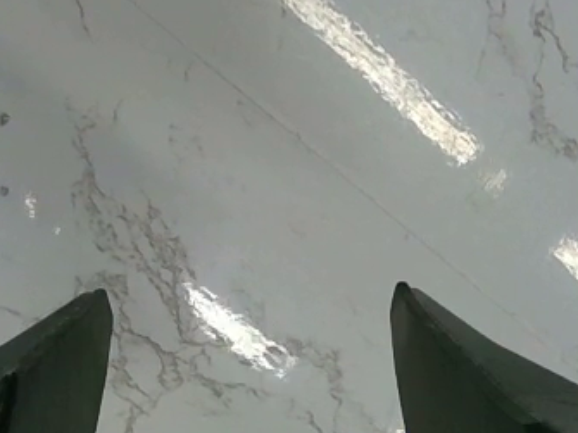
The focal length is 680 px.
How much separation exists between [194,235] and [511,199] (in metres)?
0.119

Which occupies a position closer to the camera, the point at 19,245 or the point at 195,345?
the point at 19,245

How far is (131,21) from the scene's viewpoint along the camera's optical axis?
0.669 feet

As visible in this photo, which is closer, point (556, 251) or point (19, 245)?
point (19, 245)

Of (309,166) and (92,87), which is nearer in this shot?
(92,87)

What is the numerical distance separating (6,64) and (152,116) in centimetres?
4.6

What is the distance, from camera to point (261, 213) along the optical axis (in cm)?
23.2

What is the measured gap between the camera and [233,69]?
216 millimetres

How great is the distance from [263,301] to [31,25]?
11.9 centimetres

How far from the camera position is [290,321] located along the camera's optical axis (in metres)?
0.248

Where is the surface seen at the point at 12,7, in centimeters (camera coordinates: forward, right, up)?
(19.4, -8.1, 6.1)

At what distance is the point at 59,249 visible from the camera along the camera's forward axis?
21.8 cm

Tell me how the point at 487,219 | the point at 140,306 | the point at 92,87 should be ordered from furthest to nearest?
the point at 487,219 → the point at 140,306 → the point at 92,87

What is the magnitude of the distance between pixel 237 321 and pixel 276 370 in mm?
26

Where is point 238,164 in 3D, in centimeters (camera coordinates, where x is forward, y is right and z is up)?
(22.6, -1.7, 1.7)

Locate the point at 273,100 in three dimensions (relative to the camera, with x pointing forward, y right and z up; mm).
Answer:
(222, -5, 38)

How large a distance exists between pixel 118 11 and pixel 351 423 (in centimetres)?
17.5

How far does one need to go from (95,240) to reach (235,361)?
0.224 ft

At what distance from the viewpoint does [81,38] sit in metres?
0.202

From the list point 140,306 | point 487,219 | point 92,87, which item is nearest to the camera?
point 92,87

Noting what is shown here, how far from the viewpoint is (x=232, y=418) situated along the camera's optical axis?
253 mm

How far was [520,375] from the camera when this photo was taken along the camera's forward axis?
98mm

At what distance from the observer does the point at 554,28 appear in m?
0.240
